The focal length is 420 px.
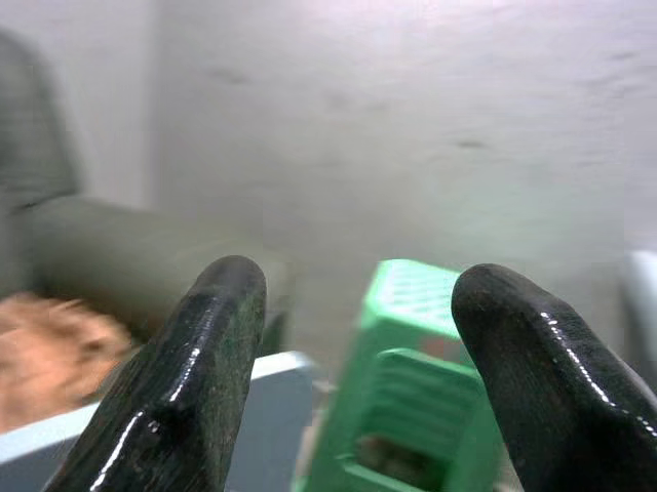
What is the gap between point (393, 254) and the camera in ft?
3.310

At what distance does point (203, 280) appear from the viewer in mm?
87

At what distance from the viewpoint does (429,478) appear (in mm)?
783

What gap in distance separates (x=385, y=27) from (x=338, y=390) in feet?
2.480

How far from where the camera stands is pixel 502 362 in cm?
7.9

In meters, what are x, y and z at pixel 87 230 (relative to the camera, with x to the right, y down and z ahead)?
(-0.493, -0.030, 0.836)

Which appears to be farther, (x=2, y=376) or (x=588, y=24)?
(x=588, y=24)

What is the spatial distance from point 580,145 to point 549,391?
878 mm

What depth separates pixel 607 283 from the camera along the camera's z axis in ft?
2.679

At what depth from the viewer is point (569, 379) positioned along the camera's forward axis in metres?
0.061

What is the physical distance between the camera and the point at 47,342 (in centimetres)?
70.7

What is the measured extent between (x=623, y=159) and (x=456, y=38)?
1.302 feet

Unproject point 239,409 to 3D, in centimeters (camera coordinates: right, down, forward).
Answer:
(-1.8, 3.2, 8.0)

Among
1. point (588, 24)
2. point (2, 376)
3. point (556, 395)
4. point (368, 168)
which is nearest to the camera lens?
point (556, 395)

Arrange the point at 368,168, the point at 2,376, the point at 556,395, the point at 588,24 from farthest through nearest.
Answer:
1. the point at 368,168
2. the point at 588,24
3. the point at 2,376
4. the point at 556,395

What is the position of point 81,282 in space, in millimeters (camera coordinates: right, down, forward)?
(-480, 72, 793)

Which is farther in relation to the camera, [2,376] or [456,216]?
[456,216]

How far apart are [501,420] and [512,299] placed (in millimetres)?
24

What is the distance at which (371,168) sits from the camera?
3.244 feet

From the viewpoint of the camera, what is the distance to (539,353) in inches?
2.63

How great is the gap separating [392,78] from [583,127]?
394 millimetres

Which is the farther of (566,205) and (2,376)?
(566,205)

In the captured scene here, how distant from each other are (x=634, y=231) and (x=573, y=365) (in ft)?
2.963
